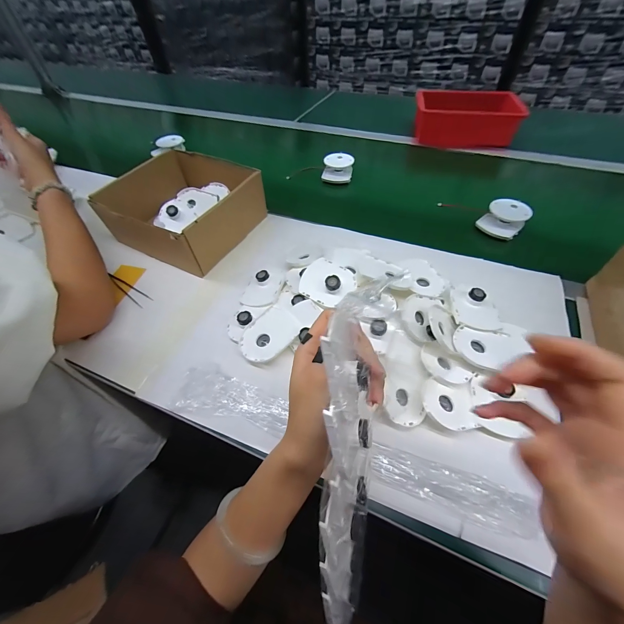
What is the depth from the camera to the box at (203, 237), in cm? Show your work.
Edge pixels: (89, 205), (266, 205)
Physical span across the view ≈ 31.2 cm
Span in the image = 266 − 89 = 177 px
Focal length ≈ 290 px
Distance from the camera = focal length × physical span ÷ span in the image = 290 × 31.2 ÷ 177 = 51.1 cm
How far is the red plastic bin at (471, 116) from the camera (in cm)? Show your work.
Edge pixels: (415, 112), (528, 114)
Physical span across the view ≈ 29.0 cm
Span in the image = √((528 − 415)² + (114 − 112)²) = 113 px
Distance from the camera = focal length × physical span ÷ span in the image = 290 × 29.0 ÷ 113 = 74.4 cm
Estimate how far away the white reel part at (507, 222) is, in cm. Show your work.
Edge pixels: (518, 200), (490, 236)
Physical span across the view ≈ 7.9 cm
Span in the image = √((518 − 490)² + (236 − 200)²) = 46 px
Distance from the camera = focal length × physical span ÷ span in the image = 290 × 7.9 ÷ 46 = 49.8 cm
